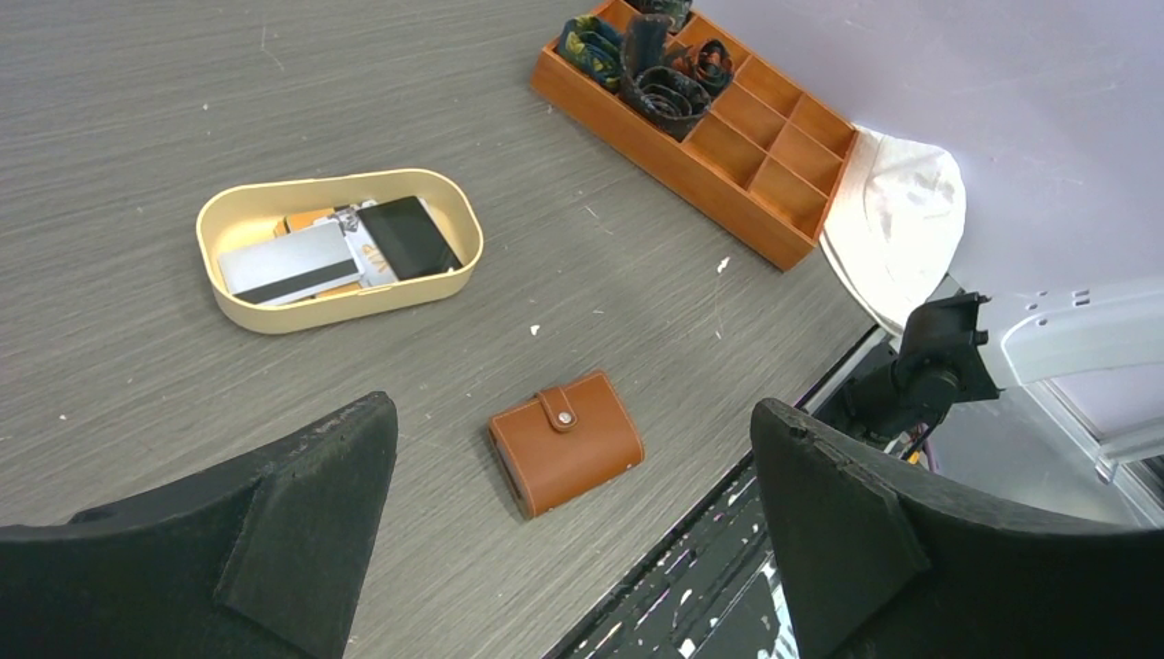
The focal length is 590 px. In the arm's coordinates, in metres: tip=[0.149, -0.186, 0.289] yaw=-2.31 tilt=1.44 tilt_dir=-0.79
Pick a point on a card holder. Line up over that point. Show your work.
Card holder: at (567, 440)
Going straight down, the gripper lands at: (413, 580)
Offset right in the image ≈ 0.092 m
Offset up in the image ≈ 0.096 m
Image right, in the arm's axes = (cos(yaw), sin(yaw)) = (cos(-2.31), sin(-2.31)) = (-0.674, -0.739)
Image up, in the arm's axes = (-sin(yaw), cos(yaw)) = (0.739, -0.674)
Move = offset right × image right + offset up × image up = 0.092 × (-0.674, -0.739) + 0.096 × (0.739, -0.674) = (0.009, -0.133) m
Goal = tip + move = (0.149, -0.186) + (0.009, -0.133) = (0.158, -0.319) m
Length of the move = √(0.009² + (-0.133)²) = 0.133 m
Lined up to begin with (within 0.02 m)? 0.133 ≥ 0.02, so no
